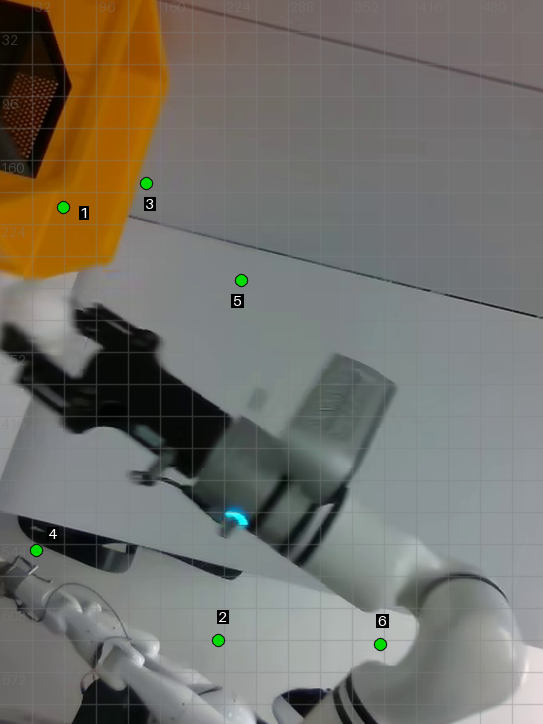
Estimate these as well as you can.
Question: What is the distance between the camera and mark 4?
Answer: 98.9 inches

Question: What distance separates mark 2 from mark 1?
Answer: 83.2 inches

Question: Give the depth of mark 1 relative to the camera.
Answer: 25.5 inches

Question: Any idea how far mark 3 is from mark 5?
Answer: 7.0 inches

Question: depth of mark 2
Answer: 98.1 inches

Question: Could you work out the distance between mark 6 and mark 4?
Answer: 45.7 inches

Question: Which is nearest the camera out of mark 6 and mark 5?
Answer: Mark 5

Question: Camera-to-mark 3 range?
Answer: 36.2 inches

